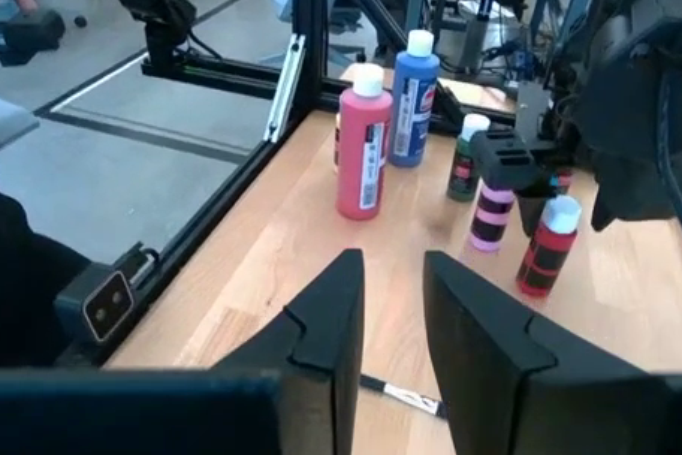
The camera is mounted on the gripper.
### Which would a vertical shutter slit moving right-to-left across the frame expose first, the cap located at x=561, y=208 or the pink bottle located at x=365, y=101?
The cap

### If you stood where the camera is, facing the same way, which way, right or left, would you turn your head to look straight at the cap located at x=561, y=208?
Right

